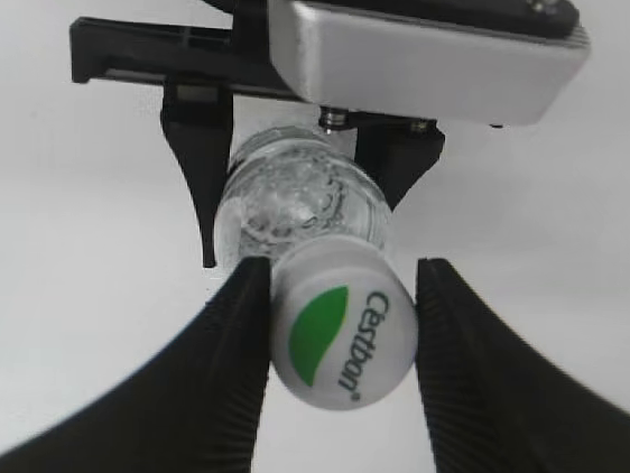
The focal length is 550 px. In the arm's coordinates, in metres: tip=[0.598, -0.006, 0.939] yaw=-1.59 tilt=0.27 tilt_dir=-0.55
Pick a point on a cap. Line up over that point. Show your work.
Cap: pixel (340, 327)
Going straight down, the gripper lands at: (346, 301)
Error right in the image ≈ -0.004 m
Error up in the image ≈ 0.002 m
Image right, in the arm's axes = (cos(yaw), sin(yaw)) = (cos(-1.59), sin(-1.59)) = (-0.019, -1.000)
Image up, in the arm's axes = (-sin(yaw), cos(yaw)) = (1.000, -0.019)
Move = error right × image right + error up × image up = -0.004 × (-0.019, -1.000) + 0.002 × (1.000, -0.019) = (0.002, 0.004) m
New position = tip + move = (0.598, -0.006) + (0.002, 0.004) = (0.600, -0.002) m
Distance to move = √(0.002² + 0.004²) = 0.004 m
Already lined up (within 0.02 m)? 0.004 < 0.02, so yes
